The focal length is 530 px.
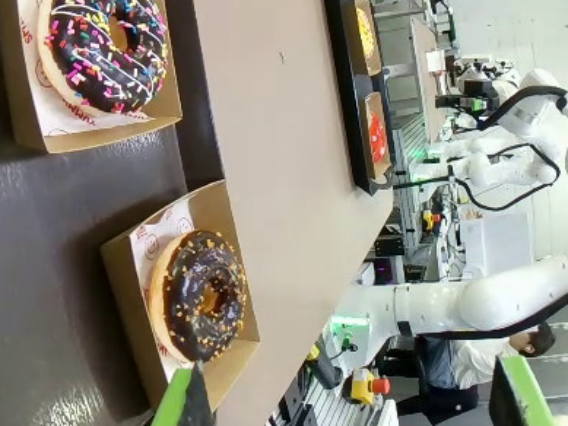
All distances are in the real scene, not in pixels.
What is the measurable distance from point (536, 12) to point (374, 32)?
365.1 centimetres

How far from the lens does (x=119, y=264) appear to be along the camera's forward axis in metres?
0.307

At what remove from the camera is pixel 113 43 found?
0.275 meters

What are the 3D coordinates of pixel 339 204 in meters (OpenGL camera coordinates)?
(0.083, 0.012, -0.789)

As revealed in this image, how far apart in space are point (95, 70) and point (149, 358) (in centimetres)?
17.6

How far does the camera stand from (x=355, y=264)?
834mm

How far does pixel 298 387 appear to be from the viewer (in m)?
0.939

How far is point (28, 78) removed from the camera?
0.757ft

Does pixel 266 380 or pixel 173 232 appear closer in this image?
pixel 173 232

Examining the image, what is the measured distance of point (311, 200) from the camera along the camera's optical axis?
677mm

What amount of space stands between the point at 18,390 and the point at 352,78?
0.721 metres

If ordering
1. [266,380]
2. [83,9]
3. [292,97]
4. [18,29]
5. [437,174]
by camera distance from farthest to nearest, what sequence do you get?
1. [437,174]
2. [292,97]
3. [266,380]
4. [83,9]
5. [18,29]

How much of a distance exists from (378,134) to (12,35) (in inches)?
30.14

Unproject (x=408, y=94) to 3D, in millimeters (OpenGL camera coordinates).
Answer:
(646, 628, -2684)

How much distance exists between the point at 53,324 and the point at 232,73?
316 millimetres

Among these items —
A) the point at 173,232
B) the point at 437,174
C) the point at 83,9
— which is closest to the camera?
the point at 83,9

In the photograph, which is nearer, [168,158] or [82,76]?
[82,76]

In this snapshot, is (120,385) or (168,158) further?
(168,158)

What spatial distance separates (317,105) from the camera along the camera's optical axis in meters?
0.735

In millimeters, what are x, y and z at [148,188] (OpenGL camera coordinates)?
(-96, 17, -367)

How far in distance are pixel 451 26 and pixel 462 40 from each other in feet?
2.050

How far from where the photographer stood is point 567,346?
12.844 feet

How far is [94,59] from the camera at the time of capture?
0.865 ft
